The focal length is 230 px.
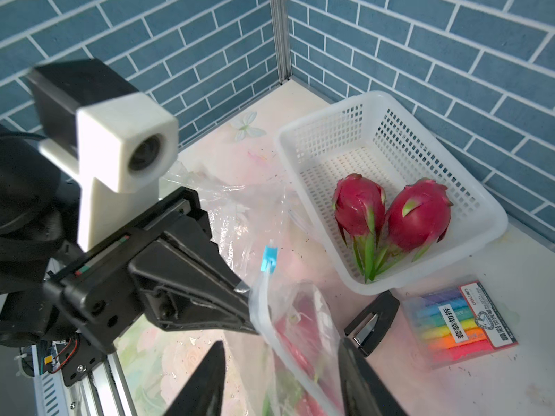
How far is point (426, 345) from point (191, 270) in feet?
1.327

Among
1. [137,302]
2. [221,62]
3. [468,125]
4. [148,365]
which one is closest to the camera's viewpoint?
[137,302]

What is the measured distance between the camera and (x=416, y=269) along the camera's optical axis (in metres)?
0.331

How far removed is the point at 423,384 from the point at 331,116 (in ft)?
1.549

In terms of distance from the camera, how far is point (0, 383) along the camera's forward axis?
408 mm

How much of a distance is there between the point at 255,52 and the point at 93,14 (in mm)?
373

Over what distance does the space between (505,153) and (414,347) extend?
1.184 ft

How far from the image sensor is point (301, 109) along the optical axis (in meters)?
0.680

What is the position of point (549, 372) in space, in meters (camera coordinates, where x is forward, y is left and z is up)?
(0.339, -0.402, -0.227)

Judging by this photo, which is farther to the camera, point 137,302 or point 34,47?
point 34,47

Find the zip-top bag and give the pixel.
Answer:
(303, 323)

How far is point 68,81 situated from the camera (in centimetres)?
9.9

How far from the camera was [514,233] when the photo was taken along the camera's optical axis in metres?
0.445

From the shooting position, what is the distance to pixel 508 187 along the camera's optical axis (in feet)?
1.482

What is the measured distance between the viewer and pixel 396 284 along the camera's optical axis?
0.325m

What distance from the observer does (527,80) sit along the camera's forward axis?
357 millimetres

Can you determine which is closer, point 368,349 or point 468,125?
point 368,349

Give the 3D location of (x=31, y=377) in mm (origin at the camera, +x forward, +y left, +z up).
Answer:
(407, 445, -284)
